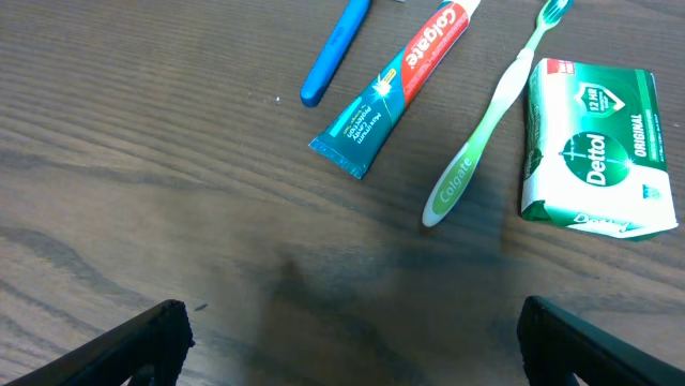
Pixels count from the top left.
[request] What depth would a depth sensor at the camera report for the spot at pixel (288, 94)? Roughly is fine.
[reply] 212 millimeters.
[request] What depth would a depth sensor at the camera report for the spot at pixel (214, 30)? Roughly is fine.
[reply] 238 millimeters.
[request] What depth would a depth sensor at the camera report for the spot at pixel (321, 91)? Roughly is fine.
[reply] 207 millimeters.
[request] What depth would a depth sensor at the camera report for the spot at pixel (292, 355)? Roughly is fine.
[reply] 155 millimeters.
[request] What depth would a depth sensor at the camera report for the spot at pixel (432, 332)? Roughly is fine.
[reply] 156 millimeters.
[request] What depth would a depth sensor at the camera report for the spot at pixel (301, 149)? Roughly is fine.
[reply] 196 millimeters.
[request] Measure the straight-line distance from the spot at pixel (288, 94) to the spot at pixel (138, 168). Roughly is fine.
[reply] 96 millimeters.
